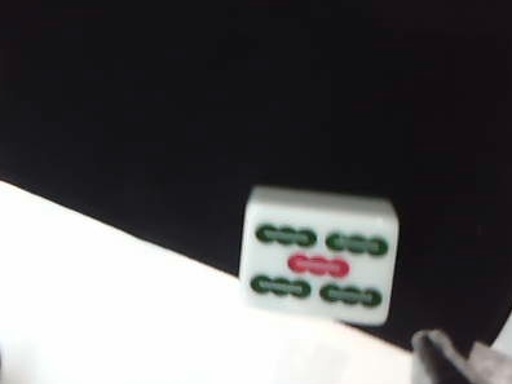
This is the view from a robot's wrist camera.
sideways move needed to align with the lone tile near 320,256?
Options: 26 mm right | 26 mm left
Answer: 26 mm right
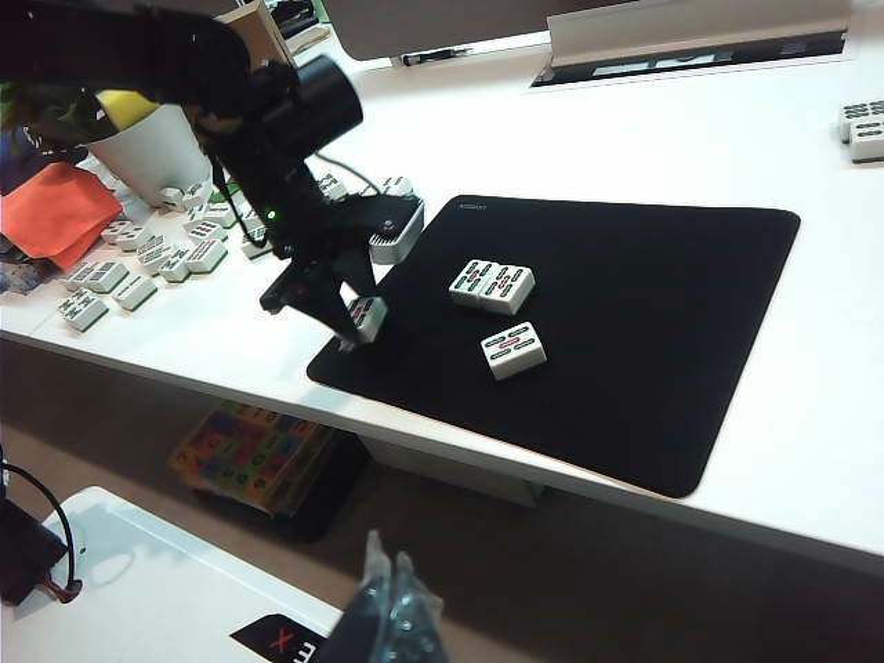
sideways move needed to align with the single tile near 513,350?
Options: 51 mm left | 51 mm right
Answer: 51 mm right
